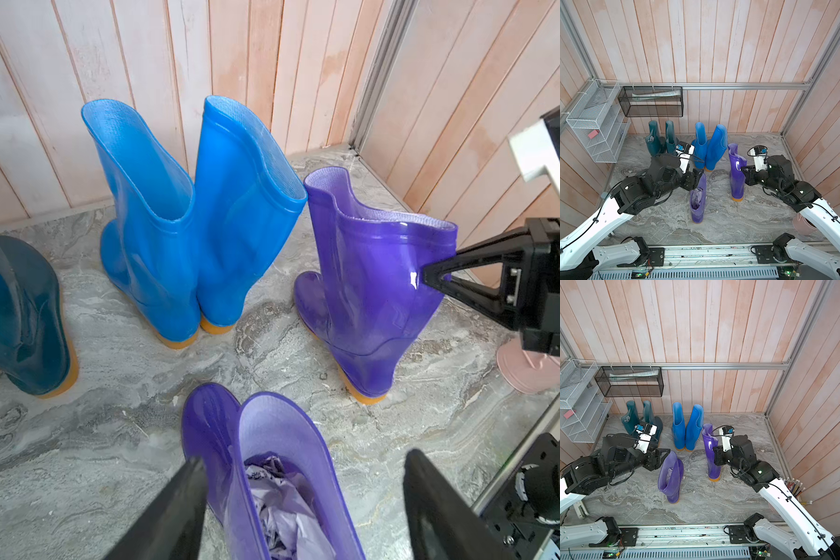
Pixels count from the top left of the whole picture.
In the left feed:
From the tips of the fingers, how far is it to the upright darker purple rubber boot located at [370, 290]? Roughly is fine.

About 21 centimetres.

